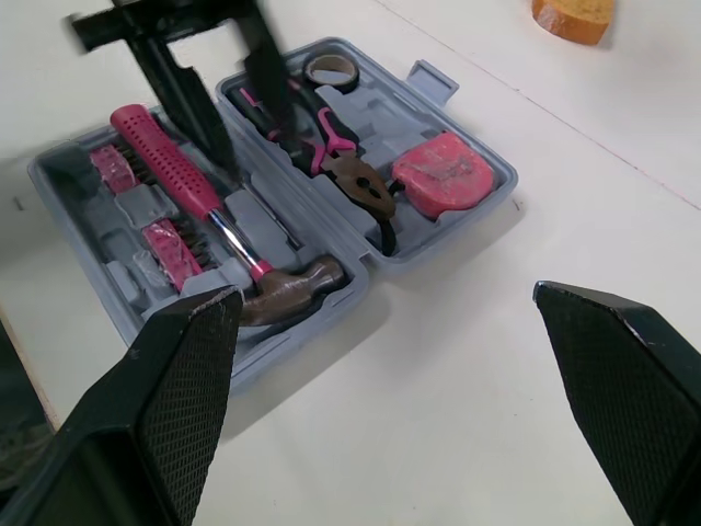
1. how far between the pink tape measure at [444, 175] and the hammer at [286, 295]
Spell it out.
thirteen centimetres
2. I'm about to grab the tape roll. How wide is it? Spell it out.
four centimetres
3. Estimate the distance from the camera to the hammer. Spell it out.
twenty-two centimetres
